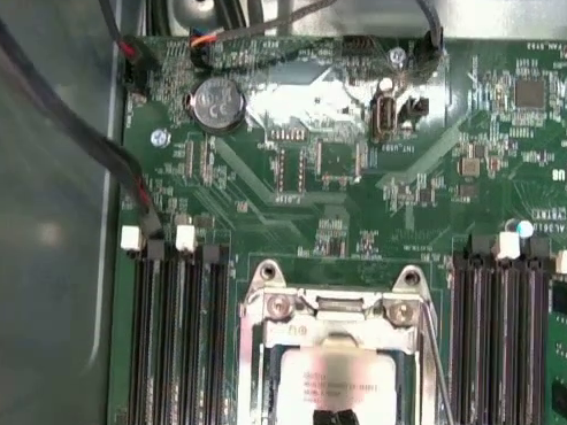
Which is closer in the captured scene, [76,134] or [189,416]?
[76,134]

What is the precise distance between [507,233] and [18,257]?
15.4 centimetres

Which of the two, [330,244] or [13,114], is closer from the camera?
[13,114]

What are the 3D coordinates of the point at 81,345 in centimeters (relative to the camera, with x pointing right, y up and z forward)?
(-7.1, -4.7, 15.8)

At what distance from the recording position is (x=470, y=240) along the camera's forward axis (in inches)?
6.35

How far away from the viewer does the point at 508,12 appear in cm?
19.3

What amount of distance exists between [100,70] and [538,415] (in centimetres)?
20.1

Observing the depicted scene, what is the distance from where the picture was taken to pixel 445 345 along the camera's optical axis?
0.17 m

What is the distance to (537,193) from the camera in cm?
17.4

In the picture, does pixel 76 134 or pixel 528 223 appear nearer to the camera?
pixel 76 134

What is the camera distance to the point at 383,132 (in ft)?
0.56

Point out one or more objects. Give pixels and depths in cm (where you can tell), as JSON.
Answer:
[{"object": "cpu cover", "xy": [335, 308], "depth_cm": 16.5}, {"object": "thin wire locking lever", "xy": [438, 364]}]

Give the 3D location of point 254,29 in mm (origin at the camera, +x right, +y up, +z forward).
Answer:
(-10, 66, 163)

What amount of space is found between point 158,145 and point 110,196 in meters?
0.03

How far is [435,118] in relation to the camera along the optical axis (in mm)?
176

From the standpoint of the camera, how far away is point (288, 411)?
16.0 centimetres

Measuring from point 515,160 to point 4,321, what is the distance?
17.9 cm

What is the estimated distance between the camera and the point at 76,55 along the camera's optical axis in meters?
0.15
